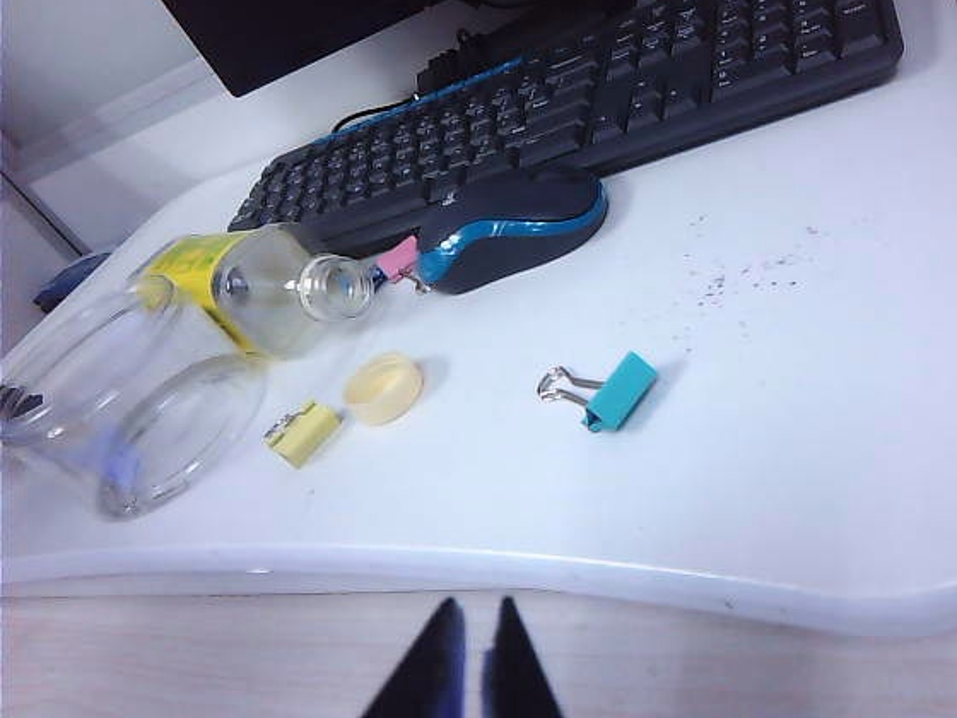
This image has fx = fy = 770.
(1) Find the pale yellow disc. Give the pixel, then the depth in m.
Solution: [385, 387], 0.318 m
(2) Let me know the depth of the teal clip.
Solution: 0.247 m
(3) Locate the black keyboard and estimate the distance from the camera (m).
Solution: [600, 77], 0.427 m
